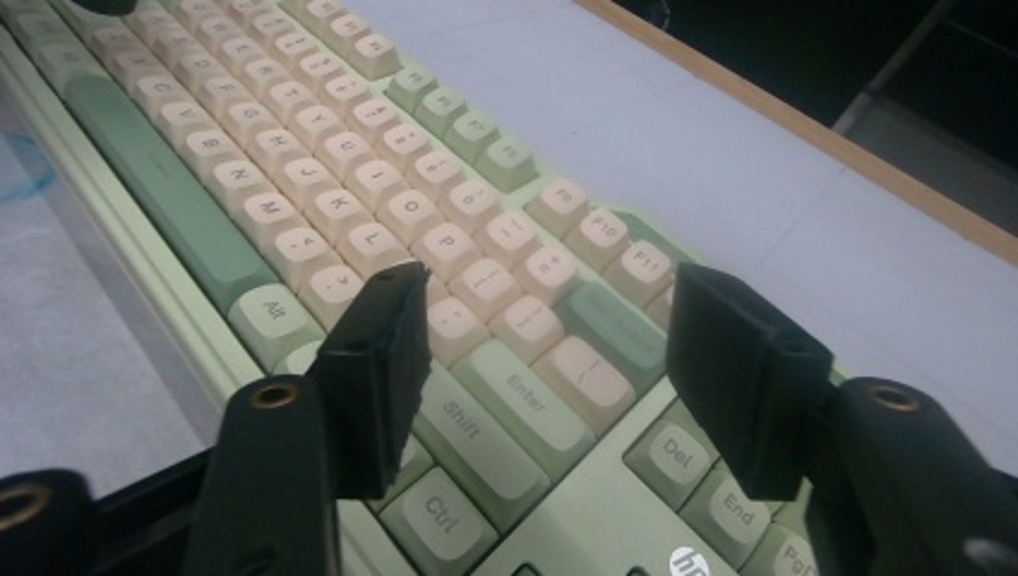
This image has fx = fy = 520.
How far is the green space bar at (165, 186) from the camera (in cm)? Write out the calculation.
Actual span ≈ 1.7 cm
Edge pixels: (141, 206), (186, 170)
Span in pixels = √((186 - 141)² + (206 - 170)²) = 58 px
Depth = focal length × actual span / span in pixels = 520 × 1.7 / 58 = 15.2 cm
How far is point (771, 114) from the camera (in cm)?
38.0
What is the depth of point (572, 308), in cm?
15.8
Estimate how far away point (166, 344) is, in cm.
15.6
